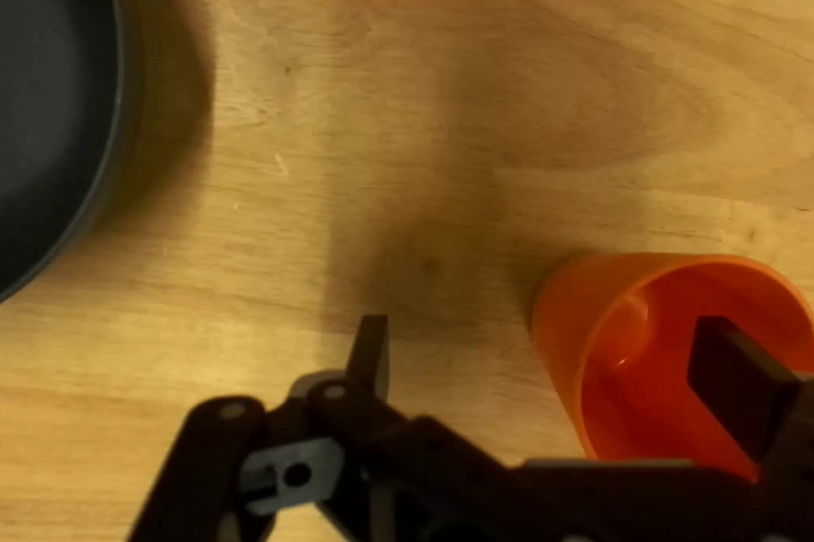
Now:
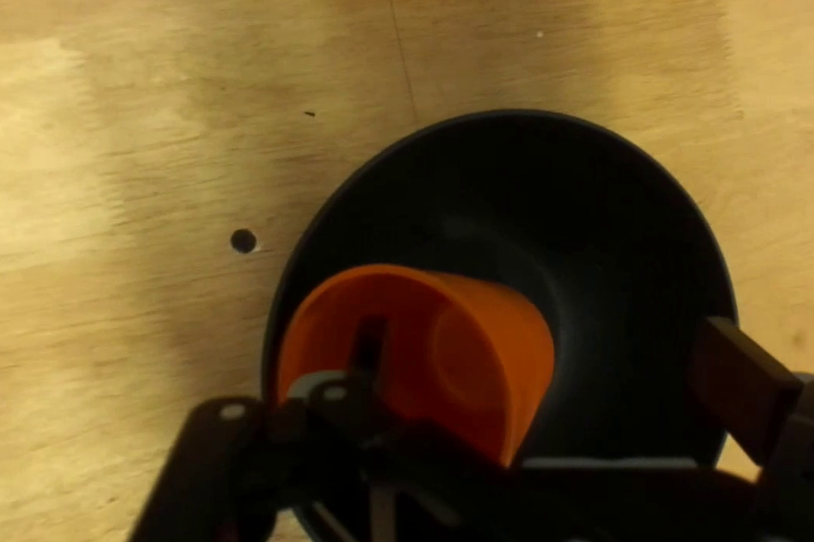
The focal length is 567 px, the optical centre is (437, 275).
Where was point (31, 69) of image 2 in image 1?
out of view
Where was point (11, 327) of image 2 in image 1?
out of view
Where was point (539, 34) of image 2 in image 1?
out of view
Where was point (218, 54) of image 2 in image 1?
out of view
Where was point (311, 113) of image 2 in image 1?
out of view
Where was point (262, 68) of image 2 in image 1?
out of view
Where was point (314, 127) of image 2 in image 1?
out of view
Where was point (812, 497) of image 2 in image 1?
on the gripper
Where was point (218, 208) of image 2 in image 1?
out of view
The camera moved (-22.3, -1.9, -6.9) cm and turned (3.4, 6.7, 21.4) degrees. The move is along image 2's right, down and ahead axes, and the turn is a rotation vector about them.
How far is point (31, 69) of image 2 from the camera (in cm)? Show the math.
Match in image 1: out of view, so can't triangulate
Estimated depth ≈ 20.5 cm
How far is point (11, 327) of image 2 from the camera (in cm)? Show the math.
Match in image 1: out of view, so can't triangulate
Estimated depth ≈ 20.7 cm
